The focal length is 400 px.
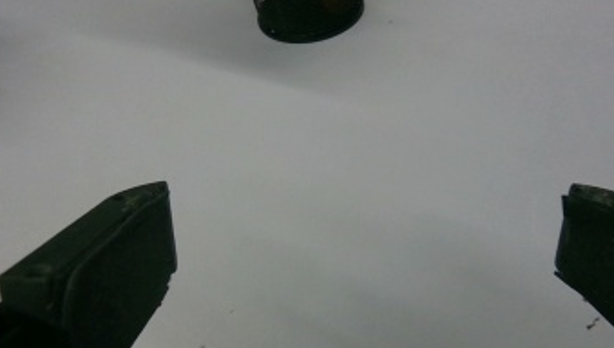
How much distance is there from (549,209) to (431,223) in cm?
5.3

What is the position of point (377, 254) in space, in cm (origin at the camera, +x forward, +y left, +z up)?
(17.3, -3.1, -3.6)

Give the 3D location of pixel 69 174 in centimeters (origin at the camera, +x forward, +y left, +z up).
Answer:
(23.8, 13.9, 0.0)

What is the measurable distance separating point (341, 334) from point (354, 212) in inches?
2.21

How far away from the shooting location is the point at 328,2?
0.870 feet

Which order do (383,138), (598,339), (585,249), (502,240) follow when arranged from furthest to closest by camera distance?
(383,138) > (502,240) > (598,339) > (585,249)

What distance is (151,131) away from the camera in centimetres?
25.0

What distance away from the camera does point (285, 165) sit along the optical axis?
8.42 inches

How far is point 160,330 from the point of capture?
0.17 m

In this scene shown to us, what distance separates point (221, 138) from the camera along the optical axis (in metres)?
0.23

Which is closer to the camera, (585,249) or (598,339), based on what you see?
(585,249)

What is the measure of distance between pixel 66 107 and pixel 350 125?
0.20 m

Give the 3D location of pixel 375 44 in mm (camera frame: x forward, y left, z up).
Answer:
(266, -47, 89)

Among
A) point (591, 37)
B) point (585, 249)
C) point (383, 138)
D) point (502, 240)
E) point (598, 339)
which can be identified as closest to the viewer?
point (585, 249)

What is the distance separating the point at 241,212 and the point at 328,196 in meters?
0.04

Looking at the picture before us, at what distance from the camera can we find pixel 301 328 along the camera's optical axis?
0.523ft

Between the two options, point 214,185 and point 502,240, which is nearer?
point 502,240

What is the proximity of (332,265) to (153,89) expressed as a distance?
0.18 metres

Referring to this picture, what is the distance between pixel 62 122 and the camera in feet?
0.89

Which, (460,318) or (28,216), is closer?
(460,318)

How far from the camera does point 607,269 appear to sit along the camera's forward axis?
0.242 feet

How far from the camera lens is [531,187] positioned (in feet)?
0.59

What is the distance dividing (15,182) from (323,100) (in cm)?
18.9
